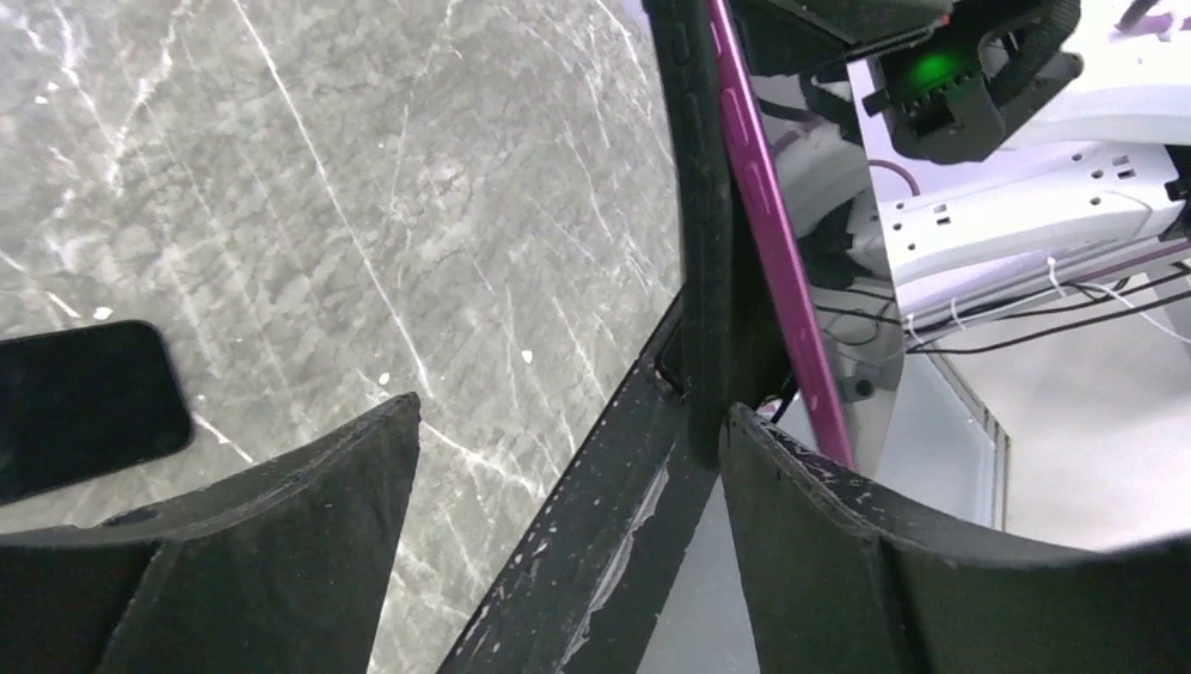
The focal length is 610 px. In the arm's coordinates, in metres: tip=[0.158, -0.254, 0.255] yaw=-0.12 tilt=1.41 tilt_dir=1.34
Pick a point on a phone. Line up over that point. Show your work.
Phone: at (93, 400)
Spot straight below the gripper: (328, 541)
Gap right in the image ≈ -0.119 m
Gap up in the image ≈ 0.048 m
Image right, in the arm's axes = (cos(yaw), sin(yaw)) = (cos(-0.12), sin(-0.12)) = (0.993, -0.120)
Image up, in the arm's axes = (-sin(yaw), cos(yaw)) = (0.120, 0.993)
Move = gap right * image right + gap up * image up = -0.119 * (0.993, -0.120) + 0.048 * (0.120, 0.993) = (-0.112, 0.062) m
Goal = tip + move = (0.158, -0.254) + (-0.112, 0.062) = (0.046, -0.192) m
Length of the move = sqrt((-0.112)^2 + 0.062^2) = 0.128 m
Lined up to begin with (within 0.02 m)? 0.128 >= 0.02, so no
